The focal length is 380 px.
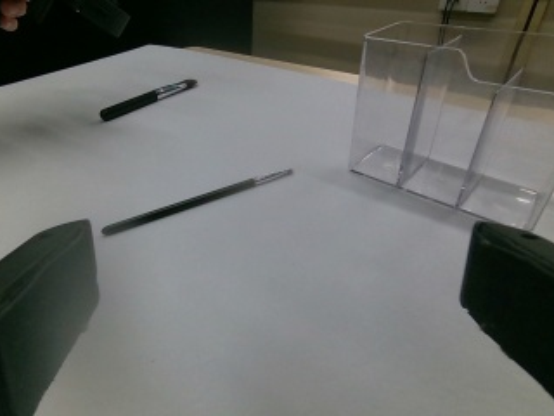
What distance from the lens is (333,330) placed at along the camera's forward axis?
0.19 metres

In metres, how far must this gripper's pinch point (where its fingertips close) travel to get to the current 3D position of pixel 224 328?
0.09

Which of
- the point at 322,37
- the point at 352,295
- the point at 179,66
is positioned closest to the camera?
the point at 352,295

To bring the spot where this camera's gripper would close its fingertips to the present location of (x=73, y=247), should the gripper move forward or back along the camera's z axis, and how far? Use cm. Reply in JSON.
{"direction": "back", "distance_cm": 4.1}

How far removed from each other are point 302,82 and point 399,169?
24.2cm

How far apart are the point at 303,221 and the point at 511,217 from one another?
0.13 m

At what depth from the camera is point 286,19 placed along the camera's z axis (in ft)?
5.35

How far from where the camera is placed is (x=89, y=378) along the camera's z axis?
0.534 feet

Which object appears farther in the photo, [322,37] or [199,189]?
[322,37]

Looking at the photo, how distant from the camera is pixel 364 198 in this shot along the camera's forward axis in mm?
275

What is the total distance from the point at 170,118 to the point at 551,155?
32.3 cm

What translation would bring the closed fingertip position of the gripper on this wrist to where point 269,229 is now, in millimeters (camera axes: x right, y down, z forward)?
(-4, 8, 133)

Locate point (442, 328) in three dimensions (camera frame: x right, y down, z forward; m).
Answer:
(0.079, 0.058, 0.188)

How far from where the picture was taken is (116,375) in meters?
0.17

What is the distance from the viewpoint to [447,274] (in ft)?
0.71

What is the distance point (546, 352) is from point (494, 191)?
0.626 feet

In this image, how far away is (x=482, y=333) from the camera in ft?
0.61

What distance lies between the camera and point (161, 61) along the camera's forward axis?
0.56m

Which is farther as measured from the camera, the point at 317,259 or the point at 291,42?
the point at 291,42

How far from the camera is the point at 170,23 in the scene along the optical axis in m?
1.08

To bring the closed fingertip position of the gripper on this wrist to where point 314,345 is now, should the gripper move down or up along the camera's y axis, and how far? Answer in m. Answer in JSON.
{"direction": "down", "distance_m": 0.058}

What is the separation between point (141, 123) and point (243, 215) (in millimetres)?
197

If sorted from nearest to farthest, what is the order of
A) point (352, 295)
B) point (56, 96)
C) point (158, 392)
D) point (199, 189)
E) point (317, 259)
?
point (158, 392) < point (352, 295) < point (317, 259) < point (199, 189) < point (56, 96)

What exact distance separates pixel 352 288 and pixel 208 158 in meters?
0.17

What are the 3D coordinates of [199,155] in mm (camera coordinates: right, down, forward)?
(-69, -47, 328)

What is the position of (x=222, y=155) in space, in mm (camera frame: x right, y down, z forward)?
(-48, -46, 327)

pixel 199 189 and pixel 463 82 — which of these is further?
pixel 199 189
